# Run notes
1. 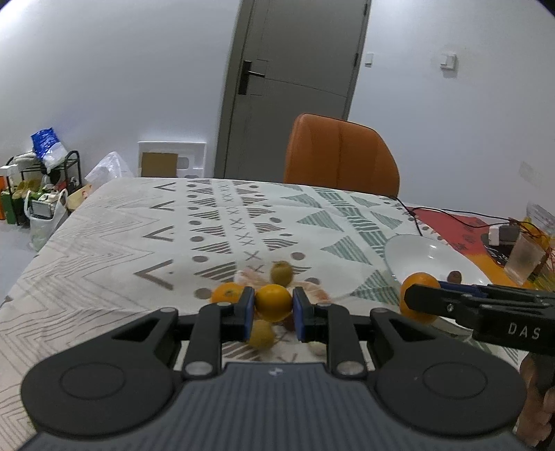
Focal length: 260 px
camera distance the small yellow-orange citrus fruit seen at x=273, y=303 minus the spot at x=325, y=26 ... -1201 millimetres.
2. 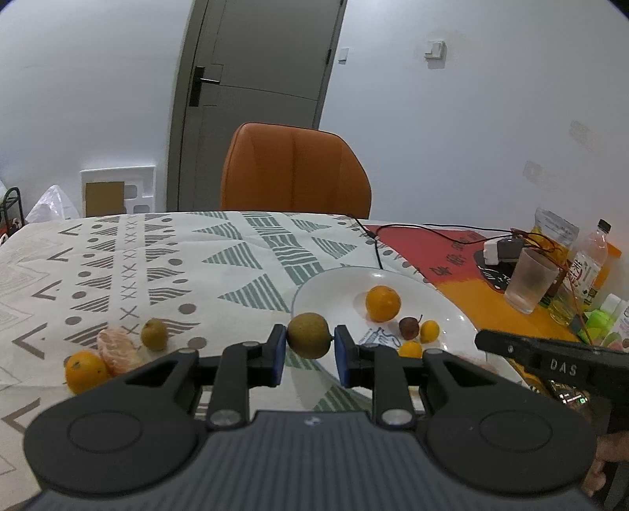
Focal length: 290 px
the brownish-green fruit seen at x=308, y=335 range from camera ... 137 millimetres.
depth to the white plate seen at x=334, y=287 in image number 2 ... 329 millimetres.
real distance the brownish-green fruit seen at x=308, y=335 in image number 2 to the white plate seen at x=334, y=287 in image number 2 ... 194 millimetres.
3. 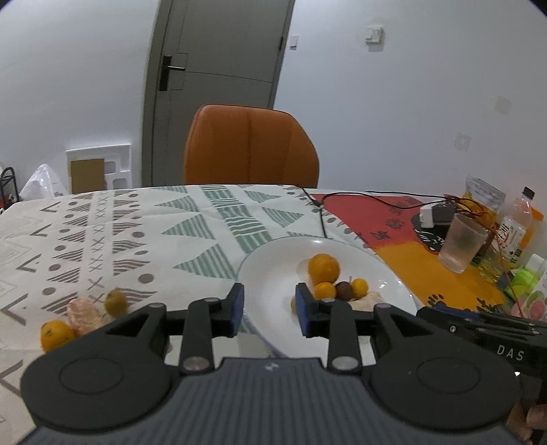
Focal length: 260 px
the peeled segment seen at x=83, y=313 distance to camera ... 187 millimetres.
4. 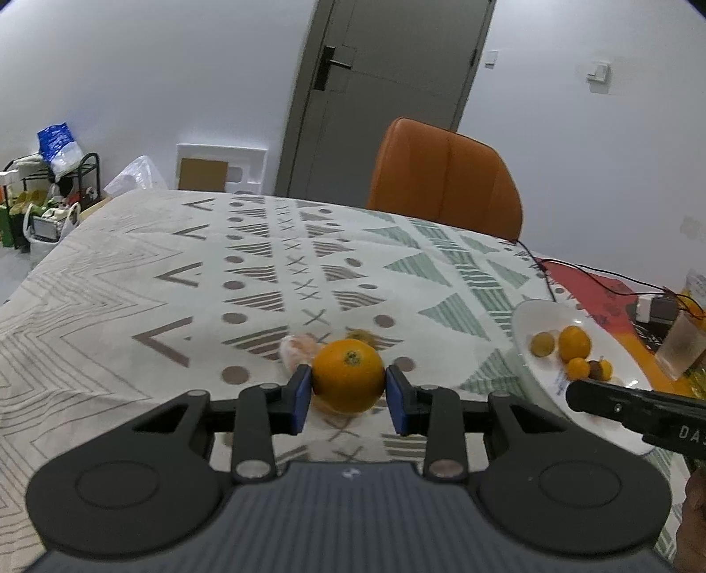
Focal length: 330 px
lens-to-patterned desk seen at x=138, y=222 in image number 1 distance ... 340 millimetres.
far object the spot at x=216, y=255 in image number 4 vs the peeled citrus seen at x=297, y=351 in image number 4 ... The spot at x=216, y=255 in image number 4.
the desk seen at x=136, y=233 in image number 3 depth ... 336 millimetres.
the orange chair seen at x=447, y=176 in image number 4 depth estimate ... 806 millimetres.
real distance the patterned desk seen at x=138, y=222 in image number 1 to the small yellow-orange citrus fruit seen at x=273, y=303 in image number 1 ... 289 millimetres.
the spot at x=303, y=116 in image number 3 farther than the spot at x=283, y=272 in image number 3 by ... 1101 millimetres.
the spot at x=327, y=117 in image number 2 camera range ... 1639 millimetres.
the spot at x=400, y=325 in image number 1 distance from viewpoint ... 83 millimetres.
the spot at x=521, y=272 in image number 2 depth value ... 424 millimetres.
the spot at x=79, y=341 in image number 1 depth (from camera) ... 162 millimetres.
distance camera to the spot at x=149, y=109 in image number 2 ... 1246 millimetres.
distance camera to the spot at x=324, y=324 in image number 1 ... 97 millimetres.
